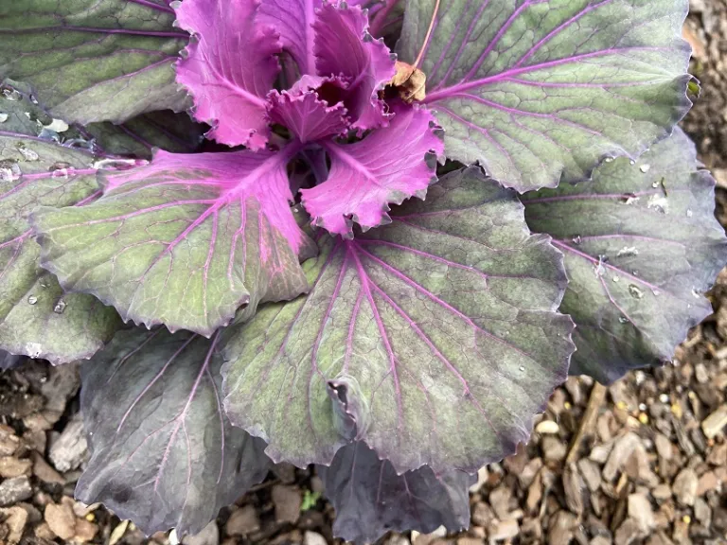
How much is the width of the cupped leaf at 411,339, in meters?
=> Something like 0.124 meters.
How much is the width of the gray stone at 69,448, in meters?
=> Something like 0.014 meters.
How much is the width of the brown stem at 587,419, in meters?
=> Something like 0.007 meters.
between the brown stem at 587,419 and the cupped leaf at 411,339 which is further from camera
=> The farther one is the brown stem.
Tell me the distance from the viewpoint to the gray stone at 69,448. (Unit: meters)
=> It's roughly 0.412 meters from the lens.
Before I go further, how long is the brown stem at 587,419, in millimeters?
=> Approximately 43 millimeters.
